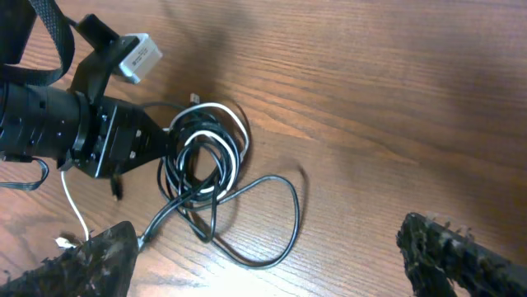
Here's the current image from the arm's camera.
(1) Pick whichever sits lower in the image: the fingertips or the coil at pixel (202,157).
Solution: The fingertips are lower in the image.
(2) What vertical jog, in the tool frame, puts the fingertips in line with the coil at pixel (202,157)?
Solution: Shift 7.5 centimetres down.
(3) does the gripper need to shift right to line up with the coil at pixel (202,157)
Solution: No
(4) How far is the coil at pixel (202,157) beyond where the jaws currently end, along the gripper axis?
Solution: Something like 21.9 centimetres.
